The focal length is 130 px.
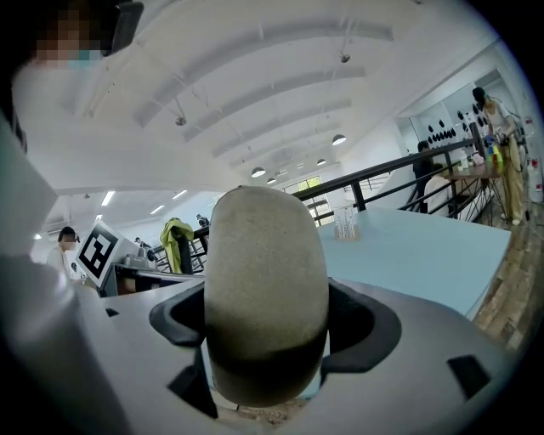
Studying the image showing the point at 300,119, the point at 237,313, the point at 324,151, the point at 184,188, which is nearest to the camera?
the point at 237,313

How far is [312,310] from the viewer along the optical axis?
77 millimetres

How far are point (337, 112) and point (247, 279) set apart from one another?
18.055 ft

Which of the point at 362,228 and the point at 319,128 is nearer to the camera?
the point at 362,228

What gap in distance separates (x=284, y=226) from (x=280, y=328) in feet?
0.235

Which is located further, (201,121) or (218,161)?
(218,161)

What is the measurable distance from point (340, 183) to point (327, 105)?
13.987ft

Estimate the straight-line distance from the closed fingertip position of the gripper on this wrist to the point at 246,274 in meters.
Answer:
0.034

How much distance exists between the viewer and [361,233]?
49.6 centimetres

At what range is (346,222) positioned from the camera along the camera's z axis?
19.60 inches

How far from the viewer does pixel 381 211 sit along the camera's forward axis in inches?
25.05

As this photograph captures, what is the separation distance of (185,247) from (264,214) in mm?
1118

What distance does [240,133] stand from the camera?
3.699 metres

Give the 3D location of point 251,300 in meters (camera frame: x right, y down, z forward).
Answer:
(-0.013, 0.056, 0.074)

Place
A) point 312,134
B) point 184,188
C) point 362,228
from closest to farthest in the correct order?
point 362,228 < point 184,188 < point 312,134

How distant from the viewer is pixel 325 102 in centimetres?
306.4

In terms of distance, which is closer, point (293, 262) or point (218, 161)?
point (293, 262)

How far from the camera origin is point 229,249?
81 mm

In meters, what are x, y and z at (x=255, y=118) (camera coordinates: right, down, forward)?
(-0.474, -2.847, 3.260)

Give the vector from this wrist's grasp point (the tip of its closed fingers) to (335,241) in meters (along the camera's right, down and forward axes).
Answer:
(0.290, 0.067, 0.421)

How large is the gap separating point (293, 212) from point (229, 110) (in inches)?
152.61

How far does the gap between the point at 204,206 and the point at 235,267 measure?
664.0 centimetres

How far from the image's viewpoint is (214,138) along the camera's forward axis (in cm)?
346.7

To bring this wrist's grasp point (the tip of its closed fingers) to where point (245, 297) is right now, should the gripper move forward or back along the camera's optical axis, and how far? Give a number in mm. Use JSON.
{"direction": "back", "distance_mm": 33}

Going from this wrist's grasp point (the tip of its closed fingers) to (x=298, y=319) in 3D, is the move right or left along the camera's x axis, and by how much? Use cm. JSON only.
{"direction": "right", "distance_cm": 2.6}

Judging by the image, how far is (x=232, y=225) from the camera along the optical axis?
0.282 feet

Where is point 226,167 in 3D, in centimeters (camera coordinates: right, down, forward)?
(-192.9, -201.3, 515.8)
